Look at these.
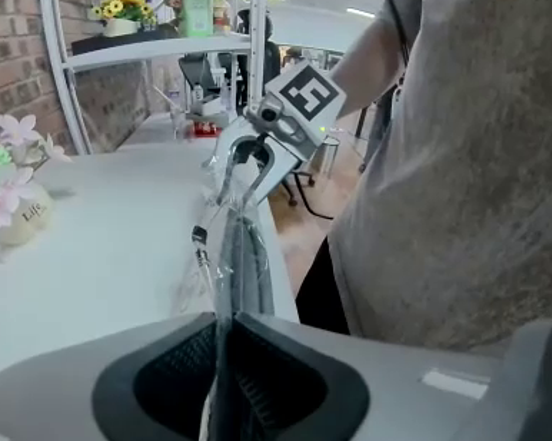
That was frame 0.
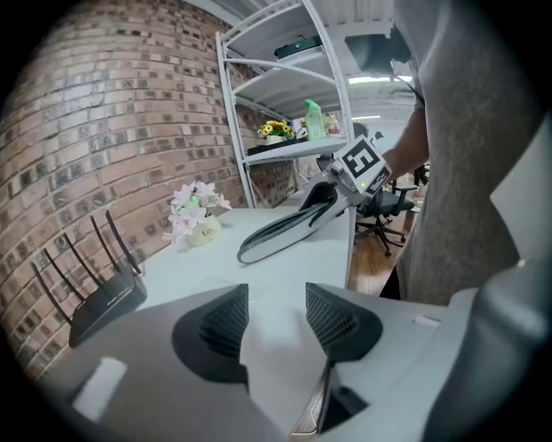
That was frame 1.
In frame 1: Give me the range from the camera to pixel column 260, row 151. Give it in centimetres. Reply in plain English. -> Pixel column 260, row 151 is at a depth of 67.8 cm.
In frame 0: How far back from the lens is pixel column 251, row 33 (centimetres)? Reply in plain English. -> The z-distance from the camera to pixel column 251, row 33 is 43.3 cm.
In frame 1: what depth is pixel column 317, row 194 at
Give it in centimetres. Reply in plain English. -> In camera coordinates, pixel column 317, row 194 has a depth of 28.8 cm.
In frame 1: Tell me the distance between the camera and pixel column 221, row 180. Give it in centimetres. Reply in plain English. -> Pixel column 221, row 180 sits 66.3 cm from the camera.
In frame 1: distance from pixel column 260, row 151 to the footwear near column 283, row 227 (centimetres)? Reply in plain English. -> A straight line from pixel column 260, row 151 to the footwear near column 283, row 227 would be 59.0 cm long.
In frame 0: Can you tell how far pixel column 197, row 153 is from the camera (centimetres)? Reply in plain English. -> From where the picture was taken, pixel column 197, row 153 is about 48.5 cm away.
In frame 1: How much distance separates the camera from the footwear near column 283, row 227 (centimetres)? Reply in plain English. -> The footwear near column 283, row 227 appears at a camera distance of 25.2 cm.
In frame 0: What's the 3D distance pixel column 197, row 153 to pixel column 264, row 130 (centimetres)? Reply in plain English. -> Between pixel column 197, row 153 and pixel column 264, row 130, the distance is 29.4 cm.
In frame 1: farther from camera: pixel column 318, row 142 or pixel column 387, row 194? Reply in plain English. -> Of pixel column 318, row 142 and pixel column 387, row 194, the more remote from the camera is pixel column 387, row 194.
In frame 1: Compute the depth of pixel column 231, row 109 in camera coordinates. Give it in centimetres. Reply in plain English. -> By my estimate, pixel column 231, row 109 is 58.6 cm from the camera.
